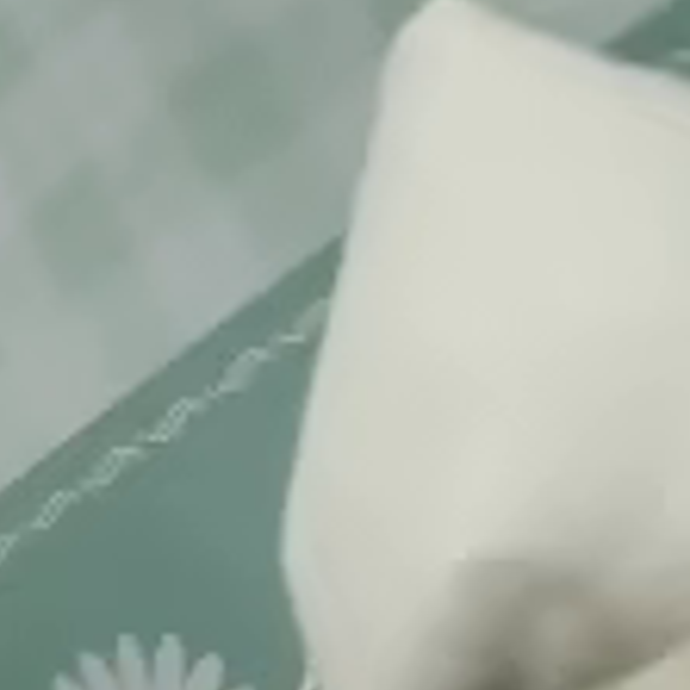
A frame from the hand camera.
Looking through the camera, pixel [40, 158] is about 54.8 centimetres away.
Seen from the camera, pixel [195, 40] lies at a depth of 51.3 centimetres.
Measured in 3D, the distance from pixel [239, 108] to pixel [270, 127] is 1.4 centimetres.
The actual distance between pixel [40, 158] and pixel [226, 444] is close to 13.0 centimetres.
